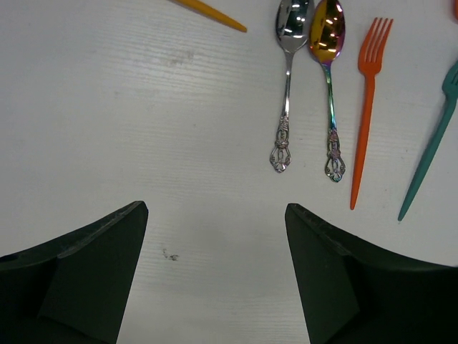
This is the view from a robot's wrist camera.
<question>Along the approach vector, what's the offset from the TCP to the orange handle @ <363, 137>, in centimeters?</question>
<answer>About 11.7 centimeters, forward only.</answer>
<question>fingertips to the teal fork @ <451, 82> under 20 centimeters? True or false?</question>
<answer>false</answer>
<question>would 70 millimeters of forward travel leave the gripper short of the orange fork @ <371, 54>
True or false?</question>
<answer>true</answer>
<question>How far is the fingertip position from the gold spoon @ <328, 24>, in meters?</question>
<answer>0.194 meters.</answer>
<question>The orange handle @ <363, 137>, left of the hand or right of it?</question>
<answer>Right, judging by the image.</answer>
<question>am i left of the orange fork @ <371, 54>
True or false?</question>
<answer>true</answer>
